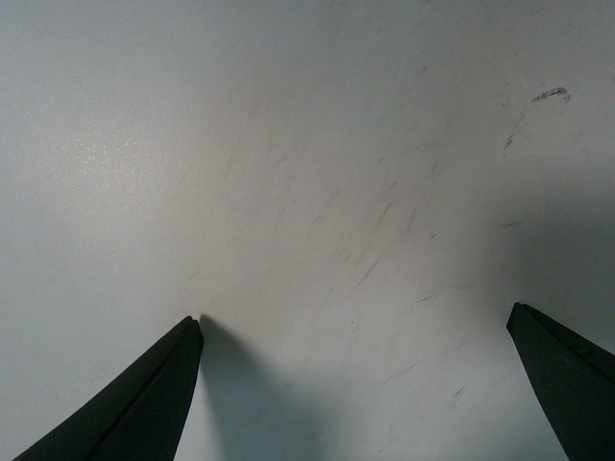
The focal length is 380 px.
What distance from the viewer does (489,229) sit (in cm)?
9.7

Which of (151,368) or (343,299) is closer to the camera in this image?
(151,368)

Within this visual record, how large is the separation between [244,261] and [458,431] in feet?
0.252

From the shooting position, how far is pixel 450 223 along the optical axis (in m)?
0.097

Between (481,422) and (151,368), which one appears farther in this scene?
(481,422)

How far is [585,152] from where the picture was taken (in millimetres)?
96

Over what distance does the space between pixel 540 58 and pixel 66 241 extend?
0.127 meters

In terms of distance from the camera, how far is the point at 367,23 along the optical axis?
89mm

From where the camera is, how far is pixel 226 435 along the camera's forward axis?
0.342ft

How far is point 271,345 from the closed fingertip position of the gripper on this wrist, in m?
0.019

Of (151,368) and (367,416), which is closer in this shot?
(151,368)

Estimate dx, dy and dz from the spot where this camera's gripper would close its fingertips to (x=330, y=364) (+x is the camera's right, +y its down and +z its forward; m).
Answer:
(-0.002, 0.012, 0.002)

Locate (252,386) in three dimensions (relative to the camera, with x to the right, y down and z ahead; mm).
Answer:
(-15, 41, 102)

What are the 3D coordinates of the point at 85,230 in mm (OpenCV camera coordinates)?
(-57, -1, 97)

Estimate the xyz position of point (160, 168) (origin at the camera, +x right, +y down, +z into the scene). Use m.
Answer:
(-0.036, -0.016, 0.094)

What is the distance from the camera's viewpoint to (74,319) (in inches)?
3.98

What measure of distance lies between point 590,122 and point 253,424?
11.8cm

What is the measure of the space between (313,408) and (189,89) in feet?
0.292

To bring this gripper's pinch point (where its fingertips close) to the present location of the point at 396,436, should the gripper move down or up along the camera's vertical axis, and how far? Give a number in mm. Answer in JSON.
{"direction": "down", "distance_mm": 34}

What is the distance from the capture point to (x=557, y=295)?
100 mm

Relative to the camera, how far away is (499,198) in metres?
0.097

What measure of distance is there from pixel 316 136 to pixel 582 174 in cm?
6.9

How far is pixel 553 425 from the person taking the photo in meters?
0.085

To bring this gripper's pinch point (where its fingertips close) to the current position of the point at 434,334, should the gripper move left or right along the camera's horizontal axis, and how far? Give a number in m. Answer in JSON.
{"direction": "right", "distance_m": 0.026}

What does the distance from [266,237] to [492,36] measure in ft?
0.238
